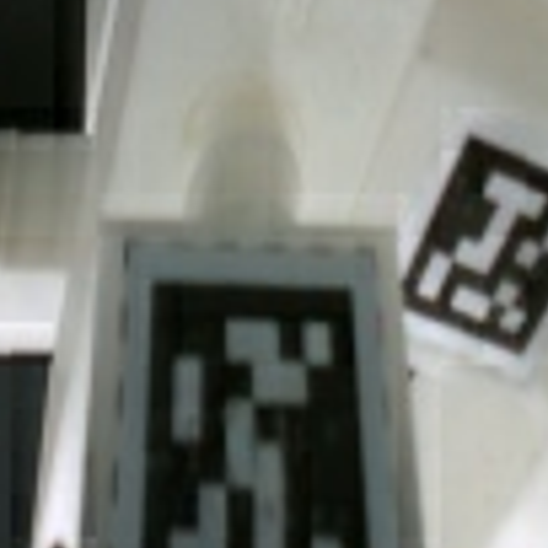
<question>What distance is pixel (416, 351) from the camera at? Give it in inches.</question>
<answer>5.1 in.</answer>
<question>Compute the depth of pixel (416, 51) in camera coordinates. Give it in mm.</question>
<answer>104 mm.</answer>
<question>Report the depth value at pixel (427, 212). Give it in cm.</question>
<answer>11.5 cm.</answer>
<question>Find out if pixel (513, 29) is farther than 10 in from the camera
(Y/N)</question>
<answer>N.</answer>
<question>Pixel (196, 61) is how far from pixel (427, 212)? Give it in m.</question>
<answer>0.034 m.</answer>
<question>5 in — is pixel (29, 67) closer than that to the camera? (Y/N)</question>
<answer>N.</answer>
